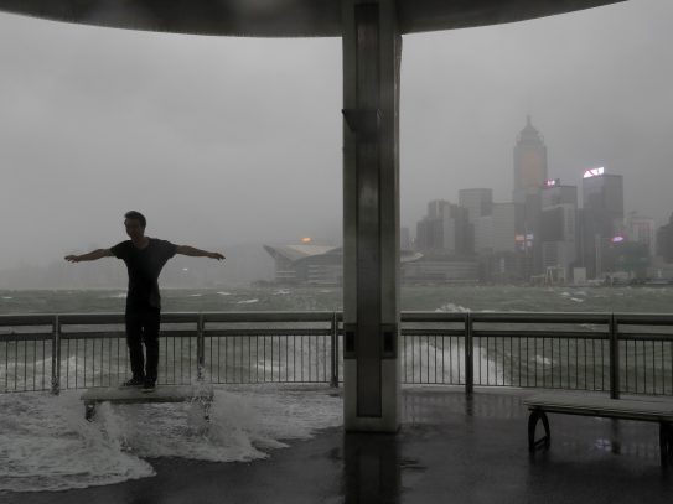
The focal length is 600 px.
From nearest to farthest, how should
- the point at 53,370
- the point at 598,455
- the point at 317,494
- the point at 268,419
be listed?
1. the point at 317,494
2. the point at 598,455
3. the point at 268,419
4. the point at 53,370

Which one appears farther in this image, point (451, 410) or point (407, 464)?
point (451, 410)

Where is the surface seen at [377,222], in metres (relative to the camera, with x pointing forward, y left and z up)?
(6.80, -0.47, 0.34)

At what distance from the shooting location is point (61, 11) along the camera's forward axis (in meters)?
7.78

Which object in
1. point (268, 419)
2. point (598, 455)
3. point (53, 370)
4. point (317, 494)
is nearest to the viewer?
point (317, 494)

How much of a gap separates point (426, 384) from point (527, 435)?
322cm

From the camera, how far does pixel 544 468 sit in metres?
5.48

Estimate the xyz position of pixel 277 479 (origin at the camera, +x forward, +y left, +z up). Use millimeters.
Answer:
(5207, 516, -1986)

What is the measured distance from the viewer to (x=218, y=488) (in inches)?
198

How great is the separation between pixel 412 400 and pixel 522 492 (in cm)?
379

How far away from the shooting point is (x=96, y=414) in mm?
6731

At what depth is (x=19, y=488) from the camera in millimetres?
5061

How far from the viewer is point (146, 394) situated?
6401 mm

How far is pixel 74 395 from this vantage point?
889 centimetres

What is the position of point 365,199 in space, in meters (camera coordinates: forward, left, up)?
(6.85, -0.33, 0.60)

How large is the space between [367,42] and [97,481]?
5.25m

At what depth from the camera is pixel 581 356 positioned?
54.3m

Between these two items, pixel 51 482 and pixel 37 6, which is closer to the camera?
pixel 51 482

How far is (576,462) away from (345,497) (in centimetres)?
243

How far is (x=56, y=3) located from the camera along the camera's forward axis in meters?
7.50

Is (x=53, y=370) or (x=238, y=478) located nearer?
(x=238, y=478)

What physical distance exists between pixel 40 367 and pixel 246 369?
13622 mm

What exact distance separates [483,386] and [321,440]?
4.05 metres
